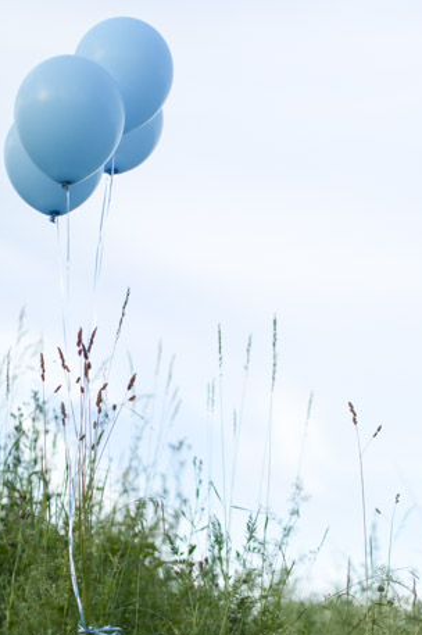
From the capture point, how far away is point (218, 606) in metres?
3.33

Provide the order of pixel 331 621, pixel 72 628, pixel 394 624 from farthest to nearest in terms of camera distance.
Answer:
pixel 331 621 → pixel 394 624 → pixel 72 628

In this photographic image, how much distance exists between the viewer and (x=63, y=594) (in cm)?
284

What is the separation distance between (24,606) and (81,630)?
315 millimetres

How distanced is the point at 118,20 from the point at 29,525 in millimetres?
2563

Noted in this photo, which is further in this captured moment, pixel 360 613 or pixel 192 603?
pixel 360 613

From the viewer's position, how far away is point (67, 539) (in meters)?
3.47

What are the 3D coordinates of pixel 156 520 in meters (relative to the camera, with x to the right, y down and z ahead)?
(-0.29, 1.06, 3.92)

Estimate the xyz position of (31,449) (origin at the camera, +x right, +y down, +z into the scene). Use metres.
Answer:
(-1.00, 0.74, 4.24)

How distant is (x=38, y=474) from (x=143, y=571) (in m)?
0.91

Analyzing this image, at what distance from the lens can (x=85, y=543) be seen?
286 centimetres

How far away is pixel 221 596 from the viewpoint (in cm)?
342

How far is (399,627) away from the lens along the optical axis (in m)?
3.44

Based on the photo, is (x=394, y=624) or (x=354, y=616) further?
(x=354, y=616)

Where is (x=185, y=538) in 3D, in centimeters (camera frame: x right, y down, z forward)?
(-12, 100, 341)

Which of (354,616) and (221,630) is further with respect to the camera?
(354,616)

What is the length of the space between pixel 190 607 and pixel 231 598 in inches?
10.6

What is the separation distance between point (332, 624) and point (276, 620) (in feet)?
4.02

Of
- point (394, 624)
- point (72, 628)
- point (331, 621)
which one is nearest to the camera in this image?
point (72, 628)

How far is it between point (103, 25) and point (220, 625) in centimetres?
289

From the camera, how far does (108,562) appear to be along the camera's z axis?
3469 mm

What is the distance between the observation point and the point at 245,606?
3.33 meters

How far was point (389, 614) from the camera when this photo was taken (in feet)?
11.2
